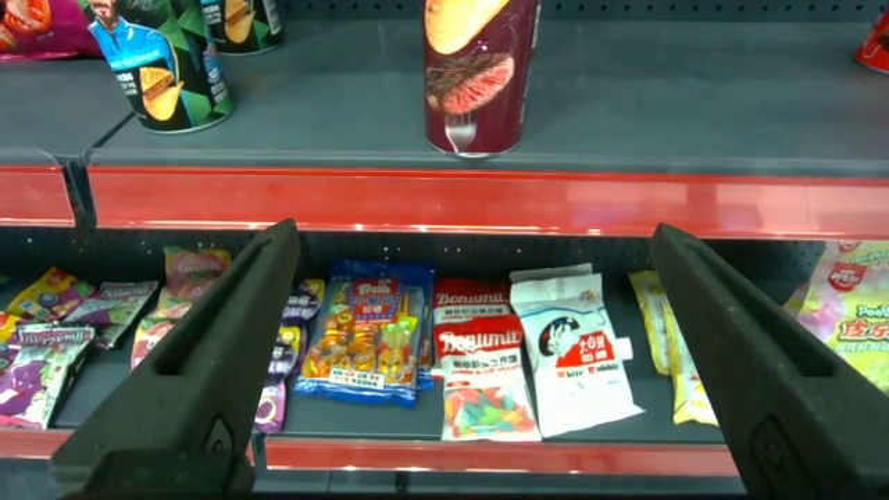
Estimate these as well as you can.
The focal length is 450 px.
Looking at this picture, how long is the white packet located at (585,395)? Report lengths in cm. 21.1
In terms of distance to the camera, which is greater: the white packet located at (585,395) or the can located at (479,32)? white packet
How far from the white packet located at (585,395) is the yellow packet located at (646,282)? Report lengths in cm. 25.2
